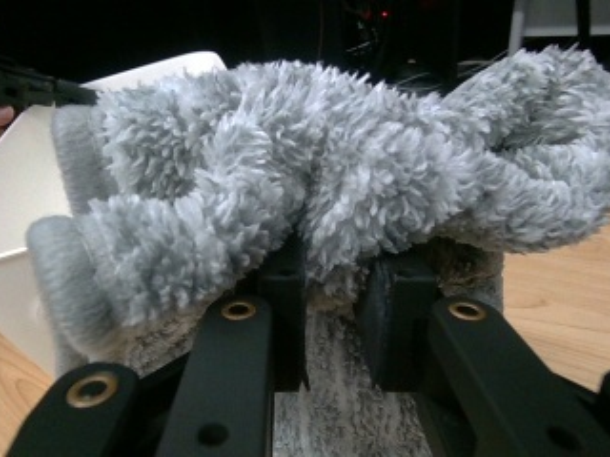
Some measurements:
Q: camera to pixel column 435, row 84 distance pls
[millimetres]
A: Approx. 1957 mm
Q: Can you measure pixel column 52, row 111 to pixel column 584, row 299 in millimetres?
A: Approx. 443 mm
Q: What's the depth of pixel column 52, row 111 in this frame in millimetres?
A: Approx. 356 mm
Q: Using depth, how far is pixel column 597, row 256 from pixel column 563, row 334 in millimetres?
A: Approx. 81 mm
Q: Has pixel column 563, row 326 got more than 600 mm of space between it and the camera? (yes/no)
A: No
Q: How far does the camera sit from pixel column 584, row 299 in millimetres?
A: Approx. 283 mm
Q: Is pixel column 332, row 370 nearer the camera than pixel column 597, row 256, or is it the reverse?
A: Pixel column 332, row 370
